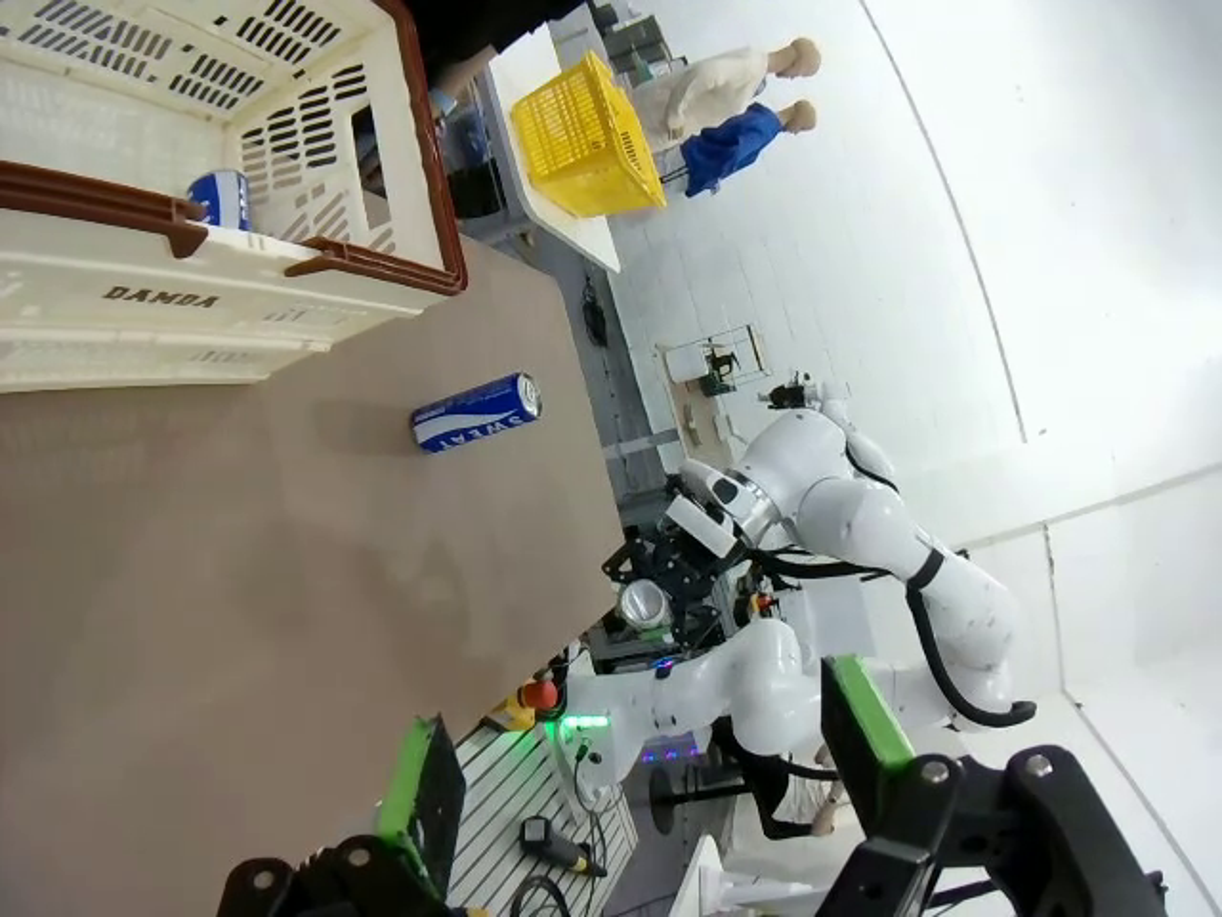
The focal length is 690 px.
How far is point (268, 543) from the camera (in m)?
0.486
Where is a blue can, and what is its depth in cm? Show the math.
Location: (472, 415)
Edges: (414, 437), (537, 392)
Span in the image = sqrt((537 - 414)^2 + (437 - 392)^2) = 131 px
Actual span: about 13.9 cm
Distance from the camera = focal length * actual span / span in the image = 690 * 13.9 / 131 = 73.2 cm
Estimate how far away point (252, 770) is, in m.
0.405
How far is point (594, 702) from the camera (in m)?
1.101
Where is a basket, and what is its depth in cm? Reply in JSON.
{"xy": [579, 125], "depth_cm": 122.7}
